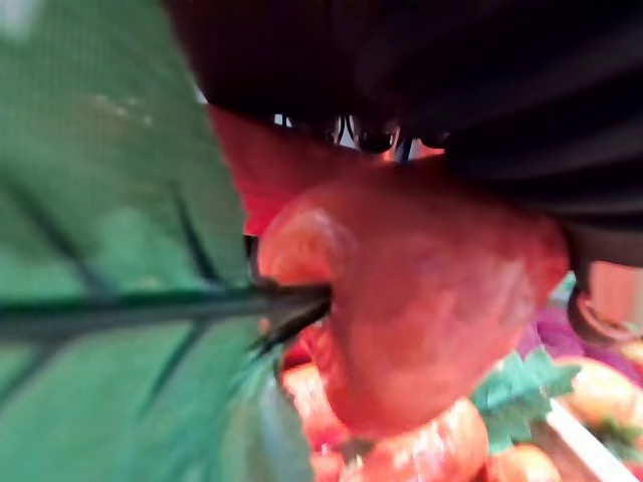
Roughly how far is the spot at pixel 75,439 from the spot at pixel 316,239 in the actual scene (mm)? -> About 63 mm, straight-line.
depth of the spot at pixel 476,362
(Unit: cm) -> The depth is 7.5 cm.
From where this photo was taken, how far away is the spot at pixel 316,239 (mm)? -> Maybe 74 mm.
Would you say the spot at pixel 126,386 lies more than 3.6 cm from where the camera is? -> Yes.
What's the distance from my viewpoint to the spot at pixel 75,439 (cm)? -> About 5.9 cm from the camera.
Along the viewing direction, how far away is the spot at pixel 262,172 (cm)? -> The camera is 9.2 cm from the spot at pixel 262,172.
